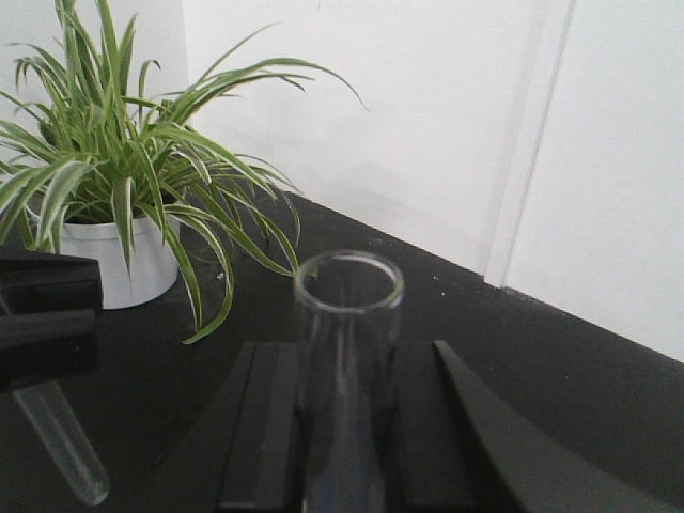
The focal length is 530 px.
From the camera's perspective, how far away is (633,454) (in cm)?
52.8

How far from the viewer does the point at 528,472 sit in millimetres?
70

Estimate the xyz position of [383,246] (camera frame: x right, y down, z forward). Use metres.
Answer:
(0.066, 0.012, 0.863)

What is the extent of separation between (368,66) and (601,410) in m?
0.562

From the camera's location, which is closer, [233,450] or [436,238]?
[233,450]

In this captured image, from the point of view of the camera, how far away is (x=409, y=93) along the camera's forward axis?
0.782 metres

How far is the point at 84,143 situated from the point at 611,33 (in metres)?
0.605

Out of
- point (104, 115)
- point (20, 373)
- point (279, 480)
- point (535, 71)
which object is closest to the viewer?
point (279, 480)

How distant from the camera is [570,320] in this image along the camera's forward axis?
28.28 inches

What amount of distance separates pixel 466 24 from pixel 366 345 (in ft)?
2.255

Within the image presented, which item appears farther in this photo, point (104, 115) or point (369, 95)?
point (369, 95)

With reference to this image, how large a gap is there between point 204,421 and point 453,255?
76.5cm

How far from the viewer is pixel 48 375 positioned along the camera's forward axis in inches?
7.21

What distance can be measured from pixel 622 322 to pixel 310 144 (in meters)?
0.565

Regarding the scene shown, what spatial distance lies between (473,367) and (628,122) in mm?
332

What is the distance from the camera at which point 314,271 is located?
0.096m

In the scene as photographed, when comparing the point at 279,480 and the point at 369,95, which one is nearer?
the point at 279,480

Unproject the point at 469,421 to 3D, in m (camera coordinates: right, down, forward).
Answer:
(0.020, 0.029, 0.083)

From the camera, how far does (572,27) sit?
0.614 metres

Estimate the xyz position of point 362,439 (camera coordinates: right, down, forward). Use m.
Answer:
(0.004, 0.036, 0.096)

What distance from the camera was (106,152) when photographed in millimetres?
598

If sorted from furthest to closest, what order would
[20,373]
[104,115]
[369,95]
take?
1. [369,95]
2. [104,115]
3. [20,373]

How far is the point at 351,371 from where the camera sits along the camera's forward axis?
93 millimetres
